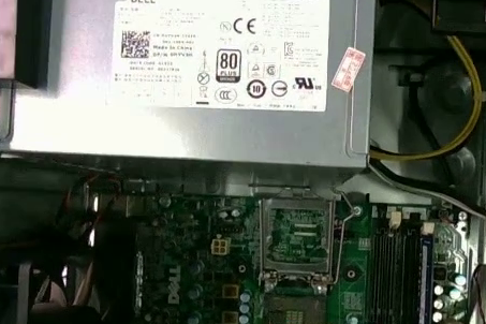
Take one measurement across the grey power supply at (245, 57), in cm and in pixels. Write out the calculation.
Physical span ≈ 11.7 cm
Opposite edges: (49, 48), (371, 64)
Apparent span = √((371 - 49)² + (64 - 48)²) = 322 px
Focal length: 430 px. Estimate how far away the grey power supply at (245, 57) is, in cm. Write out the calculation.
Depth = focal length · physical span / apparent span = 430 · 11.7 / 322 = 15.6 cm
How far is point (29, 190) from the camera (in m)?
0.195
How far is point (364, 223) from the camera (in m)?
0.292
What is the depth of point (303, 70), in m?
0.152
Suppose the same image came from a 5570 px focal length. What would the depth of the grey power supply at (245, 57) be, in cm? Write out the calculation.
Depth = focal length · physical span / apparent span = 5570 · 11.7 / 322 = 202.4 cm
